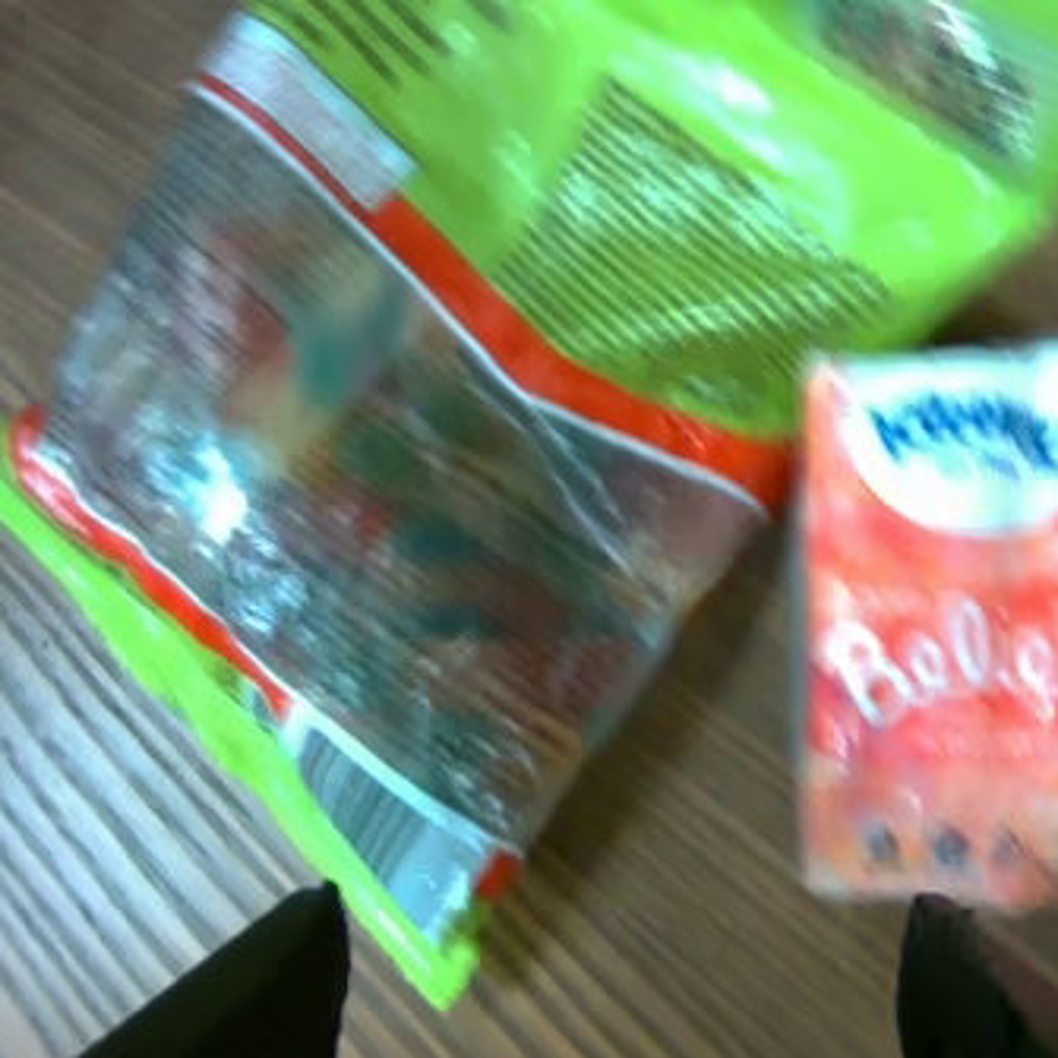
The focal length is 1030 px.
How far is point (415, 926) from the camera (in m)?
0.157
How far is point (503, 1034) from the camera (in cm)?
17.0
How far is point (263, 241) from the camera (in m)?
0.162
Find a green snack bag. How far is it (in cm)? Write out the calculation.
Position in the image: (390, 478)
Edge pixels: (207, 59), (778, 497)
Span in pixels = sqrt((778 - 207)**2 + (497 - 59)**2) = 720 px
Physical span ~ 11.8 cm
Distance from the camera = focal length * physical span / span in pixels = 1030 * 11.8 / 720 = 16.9 cm
